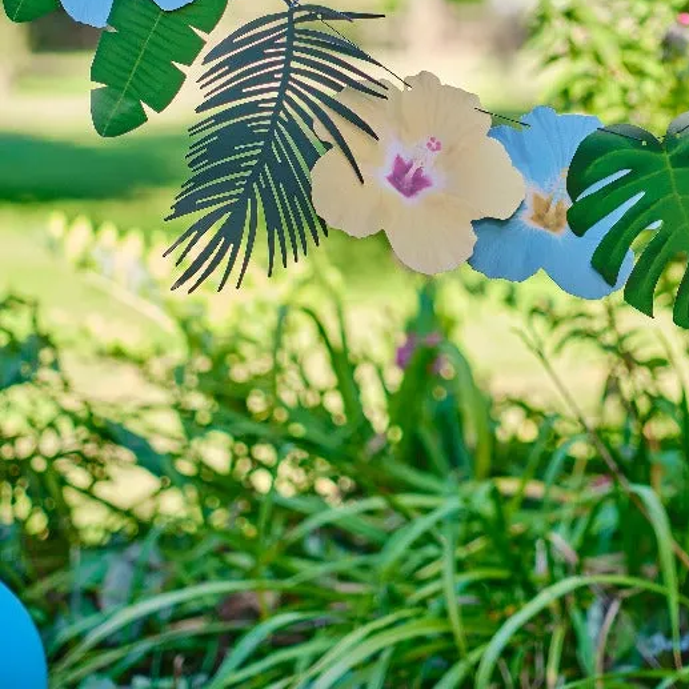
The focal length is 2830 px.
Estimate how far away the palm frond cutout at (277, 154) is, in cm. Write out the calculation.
Edges: (301, 0), (226, 284)
Actual size ≈ 19.8 cm
Size in the image = √((301 - 226)² + (284 - 0)²) = 294 px
Distance = focal length × actual size / size in the image = 2830 × 19.8 / 294 = 190.6 cm
